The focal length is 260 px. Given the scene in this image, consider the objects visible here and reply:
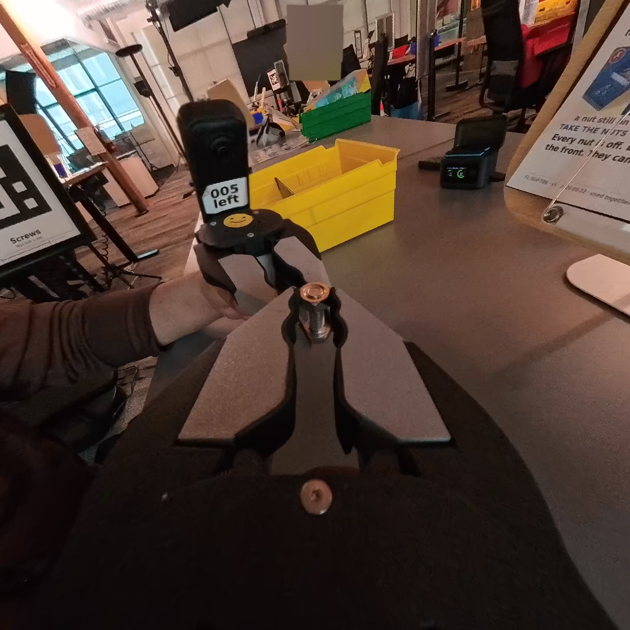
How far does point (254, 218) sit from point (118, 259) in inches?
140.79

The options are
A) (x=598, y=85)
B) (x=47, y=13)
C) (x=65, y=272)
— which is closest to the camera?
(x=598, y=85)

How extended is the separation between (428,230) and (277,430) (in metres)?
0.398

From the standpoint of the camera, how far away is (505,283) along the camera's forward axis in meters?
0.278

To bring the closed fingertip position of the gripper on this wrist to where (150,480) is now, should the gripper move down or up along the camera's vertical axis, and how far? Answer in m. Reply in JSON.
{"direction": "down", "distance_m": 0.049}

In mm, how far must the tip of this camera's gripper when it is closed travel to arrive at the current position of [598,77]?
251

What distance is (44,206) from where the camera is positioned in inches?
23.55

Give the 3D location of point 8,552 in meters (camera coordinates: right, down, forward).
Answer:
(-0.278, 0.215, 0.240)

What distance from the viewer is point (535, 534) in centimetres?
4.9

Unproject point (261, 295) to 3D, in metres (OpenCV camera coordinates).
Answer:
(-0.035, -0.013, 0.173)

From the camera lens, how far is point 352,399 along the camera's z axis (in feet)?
0.243

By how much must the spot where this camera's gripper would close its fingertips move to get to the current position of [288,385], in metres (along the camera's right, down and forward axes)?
(-0.007, 0.034, -0.075)

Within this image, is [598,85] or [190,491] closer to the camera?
[190,491]

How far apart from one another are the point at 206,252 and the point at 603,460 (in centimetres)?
29.7

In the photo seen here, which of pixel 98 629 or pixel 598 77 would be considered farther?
pixel 598 77

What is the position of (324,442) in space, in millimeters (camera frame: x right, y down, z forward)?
(7, 102, 211)

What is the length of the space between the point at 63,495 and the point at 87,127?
5015mm

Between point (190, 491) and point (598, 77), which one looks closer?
point (190, 491)

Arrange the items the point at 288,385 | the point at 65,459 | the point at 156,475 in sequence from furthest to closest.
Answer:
the point at 65,459
the point at 288,385
the point at 156,475

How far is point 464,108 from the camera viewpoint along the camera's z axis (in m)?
3.703

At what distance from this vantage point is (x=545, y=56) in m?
1.714

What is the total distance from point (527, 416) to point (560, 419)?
0.73 inches

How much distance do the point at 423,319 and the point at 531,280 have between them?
119 millimetres

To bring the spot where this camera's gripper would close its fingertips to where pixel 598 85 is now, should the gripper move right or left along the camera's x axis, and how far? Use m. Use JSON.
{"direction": "right", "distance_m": 0.197}

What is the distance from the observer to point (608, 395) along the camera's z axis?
7.16 inches

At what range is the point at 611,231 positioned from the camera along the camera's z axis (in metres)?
0.162

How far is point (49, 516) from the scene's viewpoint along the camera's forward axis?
278 mm
